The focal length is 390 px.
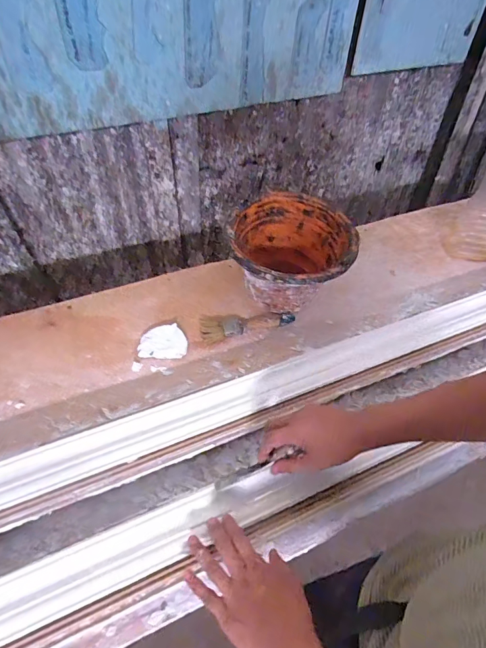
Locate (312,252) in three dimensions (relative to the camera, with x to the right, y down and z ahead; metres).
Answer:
(0.156, -0.161, 0.877)

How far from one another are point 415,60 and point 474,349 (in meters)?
0.959

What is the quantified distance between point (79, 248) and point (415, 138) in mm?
1320

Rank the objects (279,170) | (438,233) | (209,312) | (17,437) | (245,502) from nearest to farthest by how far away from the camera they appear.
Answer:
(245,502) → (17,437) → (209,312) → (438,233) → (279,170)

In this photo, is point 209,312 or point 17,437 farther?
point 209,312

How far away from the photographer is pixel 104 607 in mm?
468

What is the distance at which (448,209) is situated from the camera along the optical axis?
1119 millimetres

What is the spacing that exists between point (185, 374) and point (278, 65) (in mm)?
872

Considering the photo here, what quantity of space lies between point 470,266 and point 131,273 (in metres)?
1.109

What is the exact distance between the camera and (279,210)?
2.773 feet

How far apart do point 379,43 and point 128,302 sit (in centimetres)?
105.3

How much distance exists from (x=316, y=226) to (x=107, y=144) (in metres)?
0.645

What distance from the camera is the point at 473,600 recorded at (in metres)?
0.291

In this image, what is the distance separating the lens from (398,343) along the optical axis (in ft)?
2.414

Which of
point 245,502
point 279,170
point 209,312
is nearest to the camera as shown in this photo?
point 245,502

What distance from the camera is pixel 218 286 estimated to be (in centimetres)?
86.9

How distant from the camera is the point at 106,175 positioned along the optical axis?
114.7 cm

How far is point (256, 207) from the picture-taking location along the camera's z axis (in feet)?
2.752

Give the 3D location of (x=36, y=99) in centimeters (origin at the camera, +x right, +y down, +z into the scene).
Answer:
(-46.2, -50.2, 87.8)

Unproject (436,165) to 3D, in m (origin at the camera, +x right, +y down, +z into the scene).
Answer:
(0.789, -0.649, 1.600)

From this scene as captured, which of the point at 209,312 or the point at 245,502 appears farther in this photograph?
the point at 209,312

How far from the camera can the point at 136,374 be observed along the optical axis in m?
0.726

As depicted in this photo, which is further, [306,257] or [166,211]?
[166,211]
